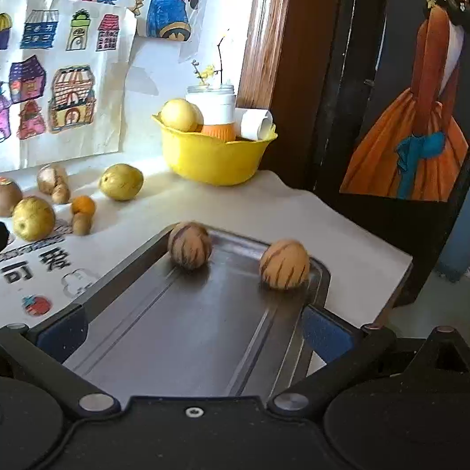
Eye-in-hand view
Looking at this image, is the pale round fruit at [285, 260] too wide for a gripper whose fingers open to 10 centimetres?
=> no
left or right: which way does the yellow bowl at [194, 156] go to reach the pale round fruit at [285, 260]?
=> right
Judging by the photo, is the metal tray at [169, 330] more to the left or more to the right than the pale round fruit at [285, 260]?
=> left
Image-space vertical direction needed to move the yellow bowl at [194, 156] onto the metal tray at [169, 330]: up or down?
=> down
